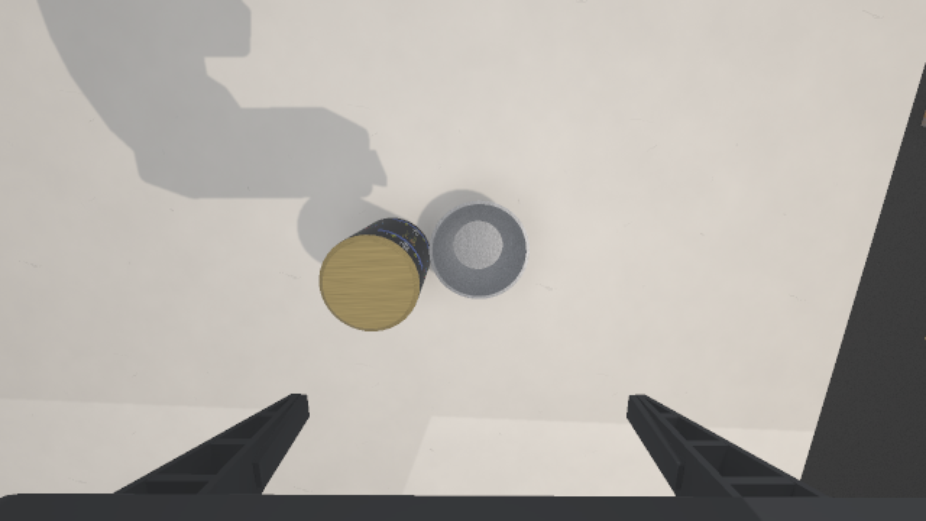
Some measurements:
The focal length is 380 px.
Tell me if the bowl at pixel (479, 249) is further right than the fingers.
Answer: Yep
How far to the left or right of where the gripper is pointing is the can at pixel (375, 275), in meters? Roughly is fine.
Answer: Left: 0.07 meters
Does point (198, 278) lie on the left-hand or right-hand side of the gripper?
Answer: Left
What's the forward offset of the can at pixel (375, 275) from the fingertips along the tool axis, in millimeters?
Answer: Approximately 149 millimeters
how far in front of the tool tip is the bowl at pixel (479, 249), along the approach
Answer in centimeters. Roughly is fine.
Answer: Approximately 26 centimeters
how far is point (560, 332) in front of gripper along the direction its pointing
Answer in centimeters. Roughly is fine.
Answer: Approximately 26 centimeters
